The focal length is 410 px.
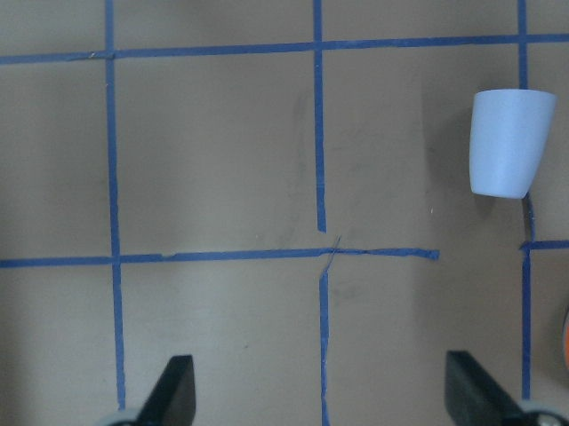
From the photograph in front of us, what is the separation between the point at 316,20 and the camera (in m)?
0.48

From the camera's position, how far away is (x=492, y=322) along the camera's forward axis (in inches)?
19.07

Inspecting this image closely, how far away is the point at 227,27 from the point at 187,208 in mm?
214

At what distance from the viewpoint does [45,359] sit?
1.615ft

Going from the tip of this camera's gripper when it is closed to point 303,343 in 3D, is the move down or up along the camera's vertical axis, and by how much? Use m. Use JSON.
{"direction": "down", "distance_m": 0.094}

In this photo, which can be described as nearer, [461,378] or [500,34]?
[461,378]

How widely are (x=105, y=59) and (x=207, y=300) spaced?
0.31 metres

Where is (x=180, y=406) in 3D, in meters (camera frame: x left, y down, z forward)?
(0.033, 0.060, 0.128)

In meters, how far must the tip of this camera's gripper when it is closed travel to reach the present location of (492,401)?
0.07

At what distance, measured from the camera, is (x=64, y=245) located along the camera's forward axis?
19.19 inches

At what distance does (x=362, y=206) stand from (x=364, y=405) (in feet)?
0.77

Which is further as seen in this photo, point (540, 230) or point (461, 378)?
point (540, 230)

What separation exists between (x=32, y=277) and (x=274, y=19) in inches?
16.37

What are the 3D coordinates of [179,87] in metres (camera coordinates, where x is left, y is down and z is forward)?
(0.124, -0.148, 0.480)

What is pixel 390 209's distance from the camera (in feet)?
1.58

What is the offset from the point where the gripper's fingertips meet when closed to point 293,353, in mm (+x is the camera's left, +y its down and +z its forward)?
(3, 107, 328)

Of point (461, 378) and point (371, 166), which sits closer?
point (461, 378)

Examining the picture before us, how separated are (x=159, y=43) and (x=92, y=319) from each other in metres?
0.34

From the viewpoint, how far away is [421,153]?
48.0 centimetres

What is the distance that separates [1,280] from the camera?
1.606 ft

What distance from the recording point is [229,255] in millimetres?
486

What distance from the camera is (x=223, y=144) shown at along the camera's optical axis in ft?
1.58

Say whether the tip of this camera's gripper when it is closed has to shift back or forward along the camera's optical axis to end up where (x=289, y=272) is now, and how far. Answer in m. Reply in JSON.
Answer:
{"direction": "forward", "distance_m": 0.325}

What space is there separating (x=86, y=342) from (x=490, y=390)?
0.49 metres

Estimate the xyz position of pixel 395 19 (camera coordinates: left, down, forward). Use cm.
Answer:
(-12.6, -22.6, 47.5)
